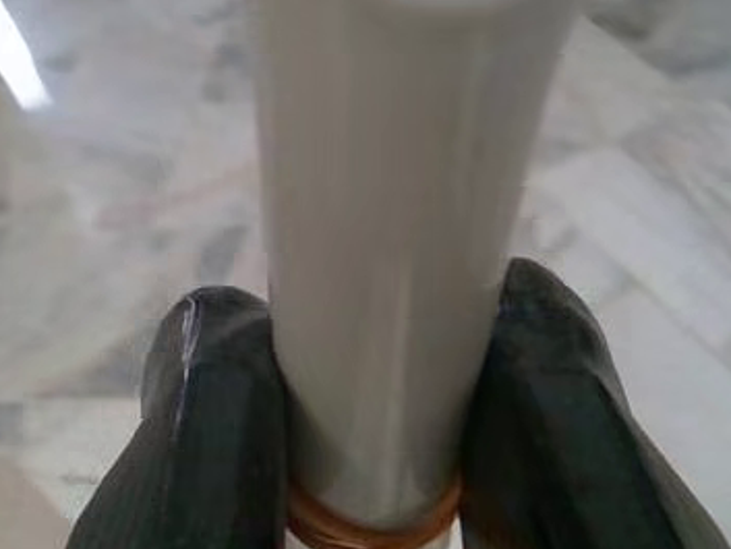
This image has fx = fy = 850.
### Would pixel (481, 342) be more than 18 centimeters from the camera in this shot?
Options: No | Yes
No

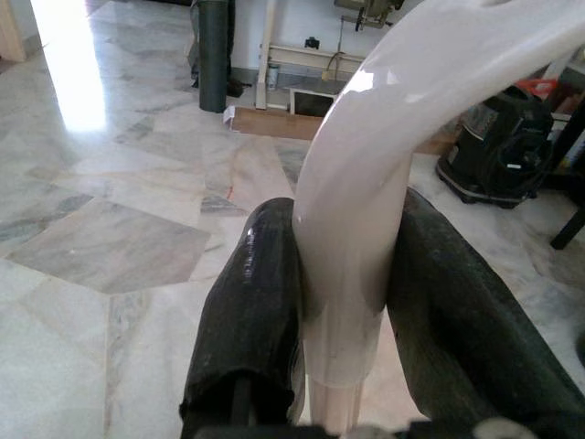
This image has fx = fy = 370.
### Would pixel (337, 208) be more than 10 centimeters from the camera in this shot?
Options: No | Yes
No

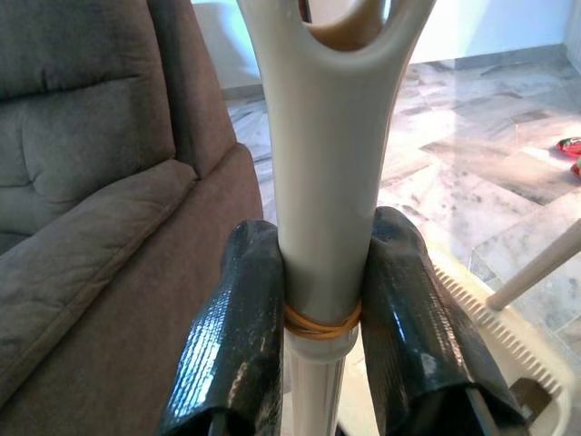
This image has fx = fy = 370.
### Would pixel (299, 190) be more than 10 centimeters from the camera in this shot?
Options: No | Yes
No

